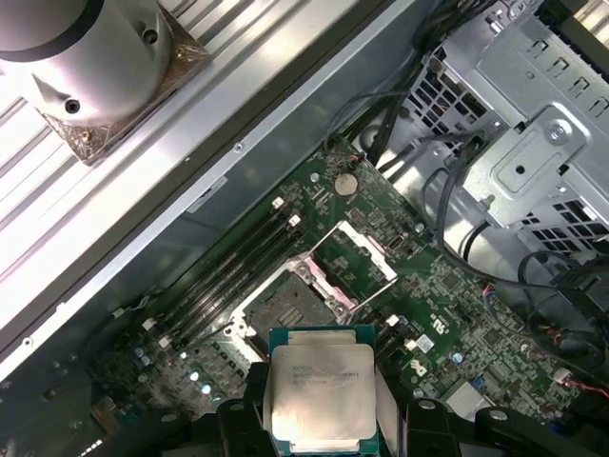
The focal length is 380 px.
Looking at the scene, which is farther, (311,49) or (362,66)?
(362,66)

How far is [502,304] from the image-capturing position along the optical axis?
0.322 meters

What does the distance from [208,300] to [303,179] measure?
133mm

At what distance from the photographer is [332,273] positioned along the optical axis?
0.327 metres

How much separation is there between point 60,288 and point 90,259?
0.020 m

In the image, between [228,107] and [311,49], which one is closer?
[311,49]

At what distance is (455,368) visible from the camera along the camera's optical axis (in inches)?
12.54

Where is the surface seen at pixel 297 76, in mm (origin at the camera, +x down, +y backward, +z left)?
(-77, -185, 2)

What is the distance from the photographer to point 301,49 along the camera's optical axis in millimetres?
364

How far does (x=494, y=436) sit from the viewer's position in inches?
4.00

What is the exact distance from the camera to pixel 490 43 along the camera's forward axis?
0.833ft

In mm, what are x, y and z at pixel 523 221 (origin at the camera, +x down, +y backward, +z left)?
(-10, -329, -195)

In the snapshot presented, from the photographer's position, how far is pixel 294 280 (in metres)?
0.324

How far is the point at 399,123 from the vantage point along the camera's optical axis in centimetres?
35.2

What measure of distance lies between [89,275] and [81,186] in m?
0.223

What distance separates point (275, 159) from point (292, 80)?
3.37 inches

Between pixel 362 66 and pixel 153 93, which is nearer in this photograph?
pixel 362 66
